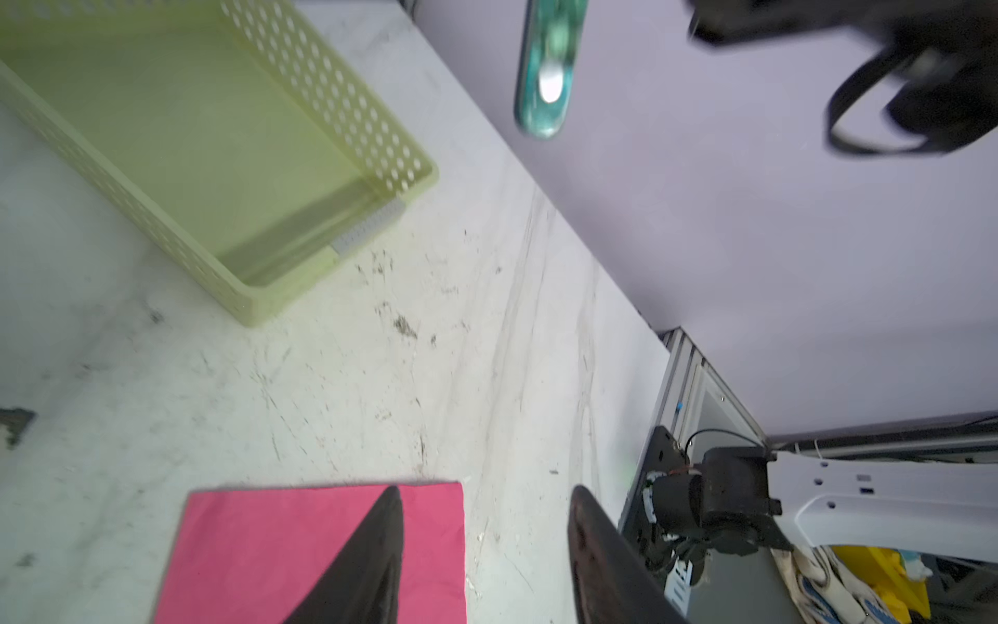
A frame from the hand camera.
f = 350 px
(1) For the fingers to point straight at the light green perforated basket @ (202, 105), how much horizontal and vertical travel is needed? In meters, please. No need to be exact.
Solution: 0.26 m to the left / 0.10 m up.
(2) From where the fingers are now, what move reaches the thin teal-handled knife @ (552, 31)? Give all three directions. In meters, please. No need to be exact.
Solution: 0.02 m to the right / 0.10 m up / 0.04 m forward.
(3) How far is it, along the gripper's heading, from the fingertips to the light green perforated basket? In meters, please. No need to be exact.
Solution: 0.31 m.
